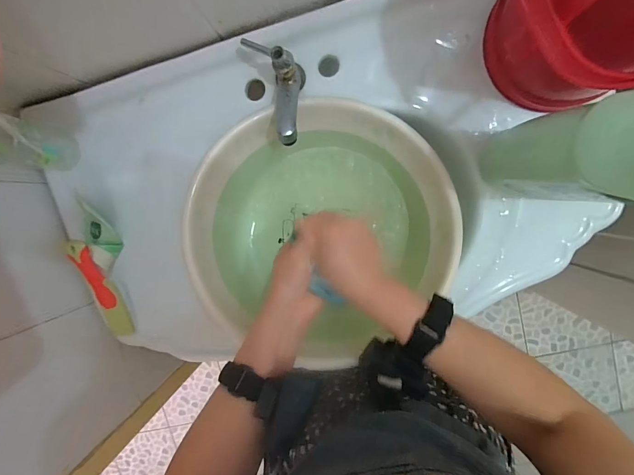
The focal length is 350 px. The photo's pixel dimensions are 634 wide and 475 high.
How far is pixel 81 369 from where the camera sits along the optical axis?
0.52 metres

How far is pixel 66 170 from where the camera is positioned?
19.97 inches

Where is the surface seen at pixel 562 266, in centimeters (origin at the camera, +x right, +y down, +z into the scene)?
(34.1, 4.1, 47.1)

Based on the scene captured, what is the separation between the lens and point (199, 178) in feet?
1.39

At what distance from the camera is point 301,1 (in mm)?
437

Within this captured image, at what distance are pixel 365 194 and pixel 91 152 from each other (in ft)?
1.31

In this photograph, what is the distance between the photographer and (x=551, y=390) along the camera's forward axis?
0.27 meters

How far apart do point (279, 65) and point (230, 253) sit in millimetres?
263

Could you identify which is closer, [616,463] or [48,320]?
[616,463]

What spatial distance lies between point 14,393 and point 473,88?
0.69 meters

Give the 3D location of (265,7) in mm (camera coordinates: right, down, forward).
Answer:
(-62, -279, 428)

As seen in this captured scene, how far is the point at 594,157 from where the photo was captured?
0.25 meters

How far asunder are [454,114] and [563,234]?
0.22 meters

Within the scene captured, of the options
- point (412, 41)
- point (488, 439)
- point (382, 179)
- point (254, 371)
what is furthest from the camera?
point (382, 179)

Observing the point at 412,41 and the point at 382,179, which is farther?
the point at 382,179

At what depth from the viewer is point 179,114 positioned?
1.658 ft

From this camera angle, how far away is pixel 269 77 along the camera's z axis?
47.3 centimetres

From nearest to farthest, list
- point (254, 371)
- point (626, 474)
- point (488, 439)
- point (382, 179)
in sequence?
point (626, 474) < point (254, 371) < point (488, 439) < point (382, 179)

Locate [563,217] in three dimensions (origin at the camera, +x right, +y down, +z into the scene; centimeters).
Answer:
(32.6, -2.6, 45.1)

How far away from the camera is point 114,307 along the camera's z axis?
508 mm

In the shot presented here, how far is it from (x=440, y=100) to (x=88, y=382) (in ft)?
2.14

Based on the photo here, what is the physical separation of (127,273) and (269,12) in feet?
1.35

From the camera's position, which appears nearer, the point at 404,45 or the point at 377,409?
the point at 377,409
